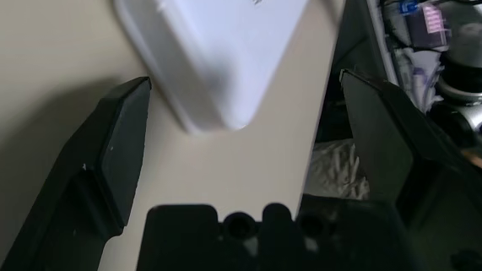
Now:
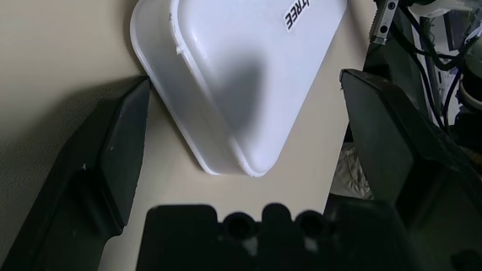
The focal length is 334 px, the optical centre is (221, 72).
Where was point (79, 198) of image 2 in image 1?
on the gripper
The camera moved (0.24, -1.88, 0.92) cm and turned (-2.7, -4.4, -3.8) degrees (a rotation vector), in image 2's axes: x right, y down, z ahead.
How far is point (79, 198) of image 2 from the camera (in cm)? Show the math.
In image 1: it moves with the camera, so can't triangulate
Depth ≈ 7.7 cm
